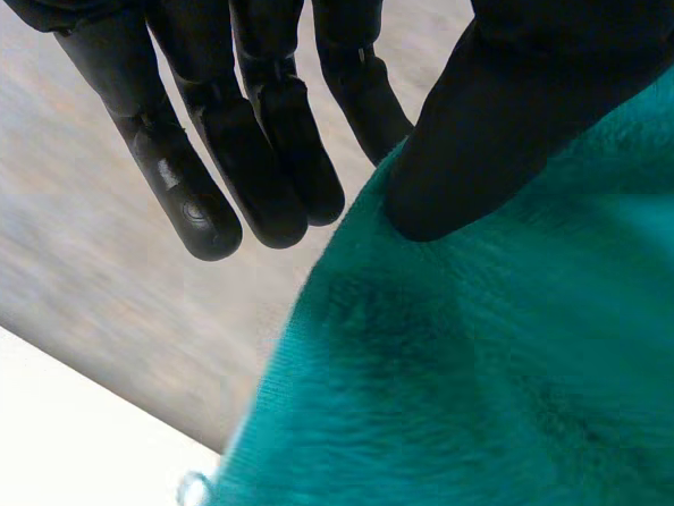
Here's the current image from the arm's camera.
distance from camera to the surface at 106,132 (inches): 21
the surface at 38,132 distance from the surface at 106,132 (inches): 3
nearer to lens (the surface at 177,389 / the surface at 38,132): surface at 38,132
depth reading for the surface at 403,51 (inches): 24
